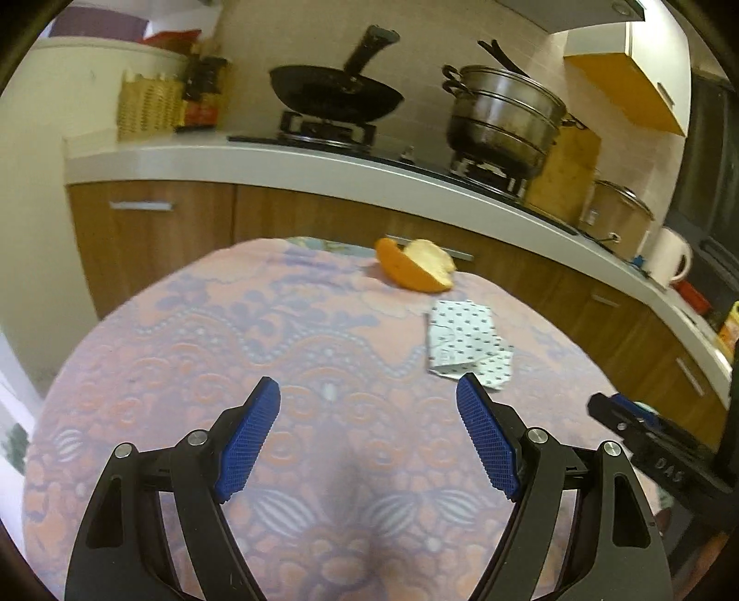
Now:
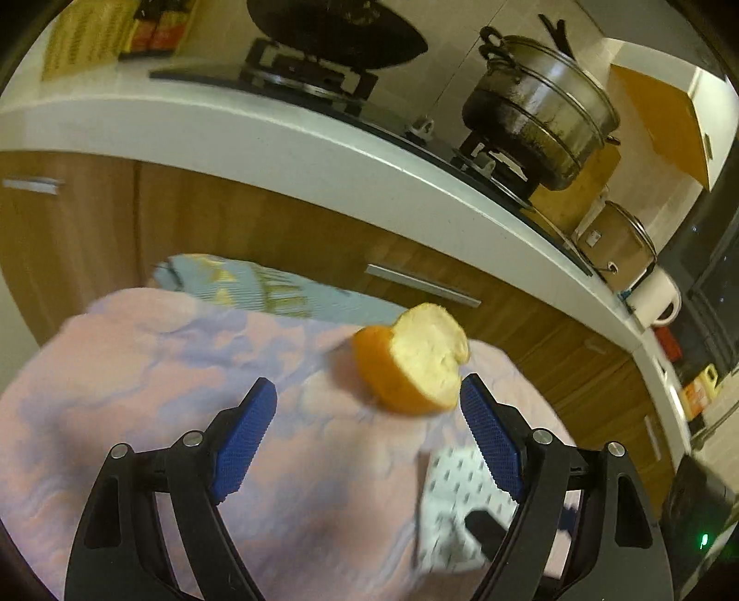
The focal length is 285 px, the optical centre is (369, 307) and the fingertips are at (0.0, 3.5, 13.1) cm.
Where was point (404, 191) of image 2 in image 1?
[411, 188]
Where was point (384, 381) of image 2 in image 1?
[400, 270]
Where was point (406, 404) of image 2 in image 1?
[416, 282]
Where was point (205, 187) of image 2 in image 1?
[281, 197]
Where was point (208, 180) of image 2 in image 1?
[282, 192]
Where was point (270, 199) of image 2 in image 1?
[321, 202]
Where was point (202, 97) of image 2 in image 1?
[261, 147]
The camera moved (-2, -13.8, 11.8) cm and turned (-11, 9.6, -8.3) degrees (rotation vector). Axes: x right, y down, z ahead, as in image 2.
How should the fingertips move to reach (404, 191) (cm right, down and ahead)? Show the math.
Same point in image 1: (411, 188)
Lens distortion: too large to triangulate
Depth ≈ 20.3 cm
Right of the camera ≈ 2.7 cm
Down from the camera ≈ -8.8 cm
From the fingertips = (right, down, depth) − fingertips = (2.7, -8.8, 20.3) − (0.0, 3.5, 13.1) = (2.7, -12.3, 7.2) cm
Between the fingers? no
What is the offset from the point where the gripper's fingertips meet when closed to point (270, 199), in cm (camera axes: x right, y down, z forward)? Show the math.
Same point in image 1: (321, 202)
Lens distortion: small
Without the rotation = (321, 202) rotated by (11, -9.6, 8.3) degrees = (285, 117)
Parallax in y = 117 − 199 = -82 px
Pixels from centre = 117 − 307 = -190 px
Depth = (focal length × move down − pixels from centre × move ahead) ÷ parallax = (285 × (-13.8) − (-190) × 11.8) ÷ (-82) = (-3933 − (-2242)) ÷ (-82) = -1691 ÷ (-82) = 20.6 cm
Right of the camera ≈ -7.9 cm
Down from the camera ≈ -8.6 cm
From the fingertips = (right, down, depth) − fingertips = (-7.9, -8.6, 20.6) − (0.0, 3.5, 13.1) = (-7.9, -12.1, 7.5) cm
Between the fingers? no
